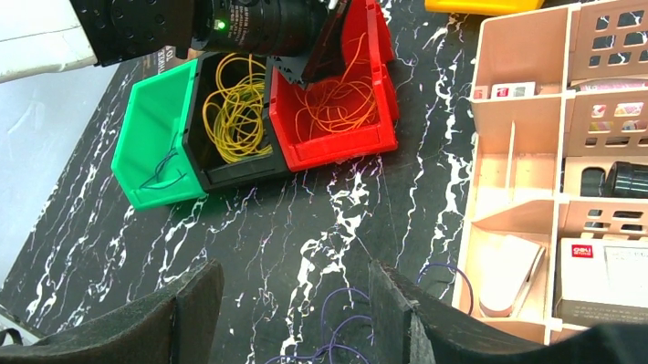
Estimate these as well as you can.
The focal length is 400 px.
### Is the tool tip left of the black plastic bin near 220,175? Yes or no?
No.

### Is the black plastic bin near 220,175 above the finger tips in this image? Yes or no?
Yes.

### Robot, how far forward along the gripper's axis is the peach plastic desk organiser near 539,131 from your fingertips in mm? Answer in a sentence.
The forward offset of the peach plastic desk organiser near 539,131 from the gripper's fingertips along the tool axis is 172 mm.

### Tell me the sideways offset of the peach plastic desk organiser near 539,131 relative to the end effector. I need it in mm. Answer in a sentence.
I need to move sideways to line up with the peach plastic desk organiser near 539,131, and the move is 190 mm right.

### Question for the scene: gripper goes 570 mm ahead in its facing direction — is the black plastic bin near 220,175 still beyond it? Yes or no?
No.

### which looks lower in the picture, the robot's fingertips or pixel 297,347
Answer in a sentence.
In the picture, pixel 297,347 appears lower than the robot's fingertips.

